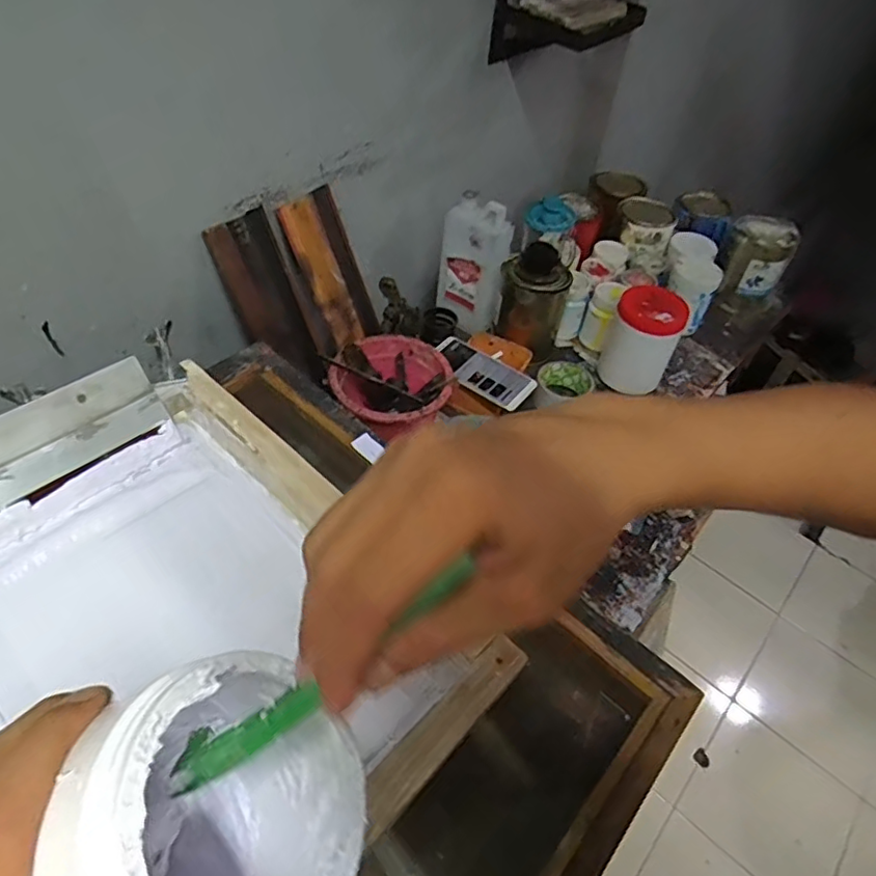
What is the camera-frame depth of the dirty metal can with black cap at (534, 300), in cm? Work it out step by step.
Edge pixels: (548, 242), (518, 345)
True size across the line of sight ≈ 16.9 cm
Size in the image = √((548 - 518)² + (345 - 242)²) = 107 px
Focal length ≈ 620 px
Distance from the camera = focal length · true size / size in the image = 620 · 16.9 / 107 = 97.9 cm
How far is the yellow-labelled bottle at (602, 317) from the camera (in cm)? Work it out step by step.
Edge pixels: (615, 281), (586, 350)
True size across the line of sight ≈ 12.4 cm
Size in the image = √((615 - 586)² + (350 - 281)²) = 75 px
Distance from the camera = focal length · true size / size in the image = 620 · 12.4 / 75 = 102.5 cm
